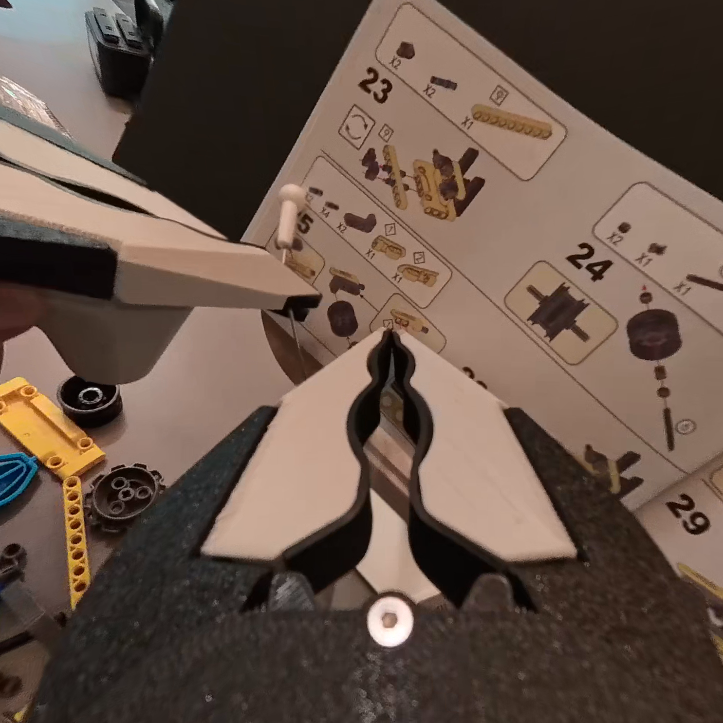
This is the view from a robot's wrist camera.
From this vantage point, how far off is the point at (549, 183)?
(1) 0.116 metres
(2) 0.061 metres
1
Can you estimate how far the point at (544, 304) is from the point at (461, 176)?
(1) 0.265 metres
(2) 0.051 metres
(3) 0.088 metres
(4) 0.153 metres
2
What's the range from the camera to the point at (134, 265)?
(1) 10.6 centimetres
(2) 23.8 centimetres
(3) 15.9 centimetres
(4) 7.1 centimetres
1
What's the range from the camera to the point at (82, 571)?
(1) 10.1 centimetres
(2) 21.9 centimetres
2
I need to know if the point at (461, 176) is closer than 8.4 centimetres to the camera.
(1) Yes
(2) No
2
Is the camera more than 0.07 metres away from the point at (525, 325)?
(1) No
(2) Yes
2
